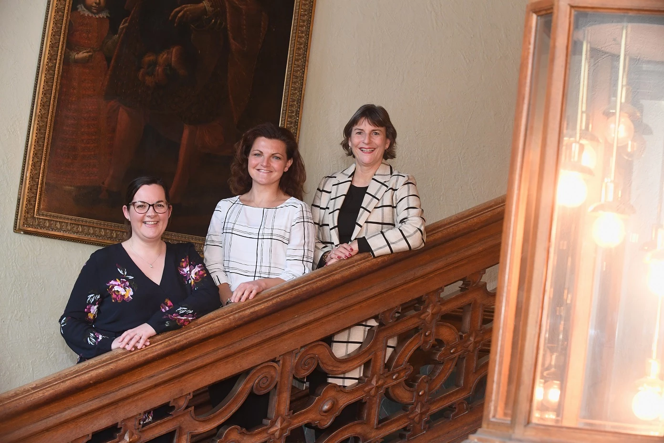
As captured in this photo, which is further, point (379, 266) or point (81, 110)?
point (81, 110)

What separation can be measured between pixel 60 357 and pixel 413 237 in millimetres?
2284

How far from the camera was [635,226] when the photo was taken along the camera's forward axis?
2004 mm

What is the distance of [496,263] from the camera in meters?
3.46

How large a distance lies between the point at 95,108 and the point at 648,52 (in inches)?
128

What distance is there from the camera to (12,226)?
421 cm

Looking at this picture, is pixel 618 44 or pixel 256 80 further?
pixel 256 80

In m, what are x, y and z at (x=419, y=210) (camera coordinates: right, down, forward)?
(0.41, -0.05, 3.62)

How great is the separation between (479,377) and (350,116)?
2.19 metres

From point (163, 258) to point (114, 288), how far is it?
0.27 meters

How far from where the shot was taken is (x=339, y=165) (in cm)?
505

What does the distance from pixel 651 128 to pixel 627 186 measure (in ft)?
0.57

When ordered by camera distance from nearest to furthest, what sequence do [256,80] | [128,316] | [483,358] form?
[128,316] → [483,358] → [256,80]

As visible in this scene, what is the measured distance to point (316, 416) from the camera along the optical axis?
10.1 ft

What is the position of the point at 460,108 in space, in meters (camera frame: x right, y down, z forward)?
(0.89, -0.79, 5.28)

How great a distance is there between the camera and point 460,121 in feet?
17.3

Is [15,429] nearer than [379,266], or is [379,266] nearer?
[15,429]

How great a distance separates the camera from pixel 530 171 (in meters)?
2.06

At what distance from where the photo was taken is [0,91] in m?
4.21

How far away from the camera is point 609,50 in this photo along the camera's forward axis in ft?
6.66

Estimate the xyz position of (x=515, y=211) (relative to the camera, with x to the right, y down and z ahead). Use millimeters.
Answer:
(499, -28, 2072)

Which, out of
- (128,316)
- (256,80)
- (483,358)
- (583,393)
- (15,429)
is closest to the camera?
(583,393)

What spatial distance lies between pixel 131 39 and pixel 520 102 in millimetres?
3053
